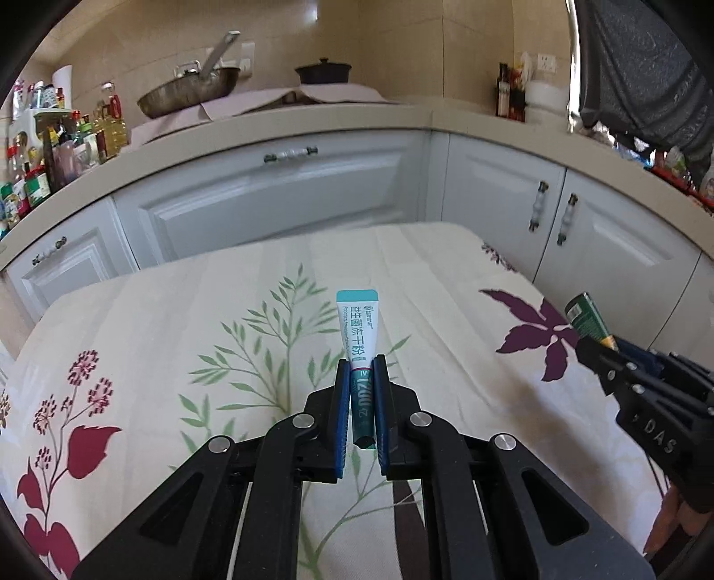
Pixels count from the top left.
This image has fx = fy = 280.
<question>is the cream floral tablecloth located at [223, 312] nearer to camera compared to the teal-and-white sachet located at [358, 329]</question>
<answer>No</answer>
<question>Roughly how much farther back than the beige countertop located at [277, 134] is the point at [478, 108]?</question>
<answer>My estimate is 27 centimetres.</answer>
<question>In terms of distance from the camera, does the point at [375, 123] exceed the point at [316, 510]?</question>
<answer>Yes</answer>
